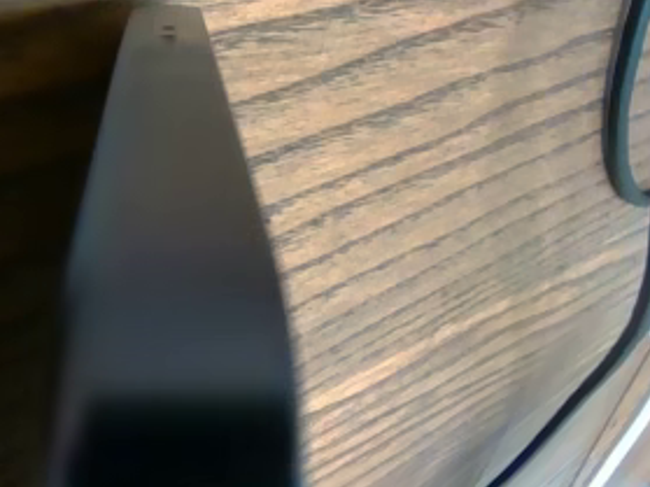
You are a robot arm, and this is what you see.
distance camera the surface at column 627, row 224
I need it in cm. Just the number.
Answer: 27.2
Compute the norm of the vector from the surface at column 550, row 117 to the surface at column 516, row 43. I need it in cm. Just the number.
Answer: 3.3
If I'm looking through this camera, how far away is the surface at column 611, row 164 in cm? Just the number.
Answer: 22.3
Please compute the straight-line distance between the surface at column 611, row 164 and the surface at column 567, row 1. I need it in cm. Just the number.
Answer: 7.3
